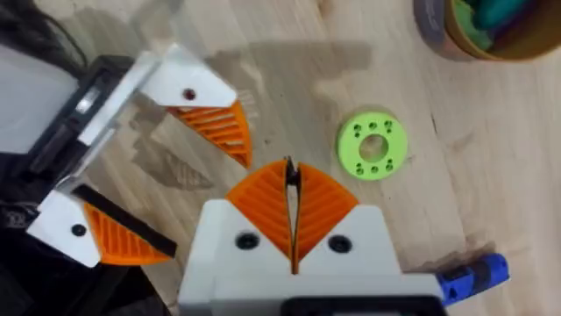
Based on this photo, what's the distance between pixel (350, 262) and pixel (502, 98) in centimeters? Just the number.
39.4

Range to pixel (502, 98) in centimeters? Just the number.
40.8

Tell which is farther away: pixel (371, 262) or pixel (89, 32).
pixel (89, 32)

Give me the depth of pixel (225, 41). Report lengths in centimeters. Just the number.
37.3

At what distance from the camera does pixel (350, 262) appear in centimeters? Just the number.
12.8

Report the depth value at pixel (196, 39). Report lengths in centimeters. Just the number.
37.1

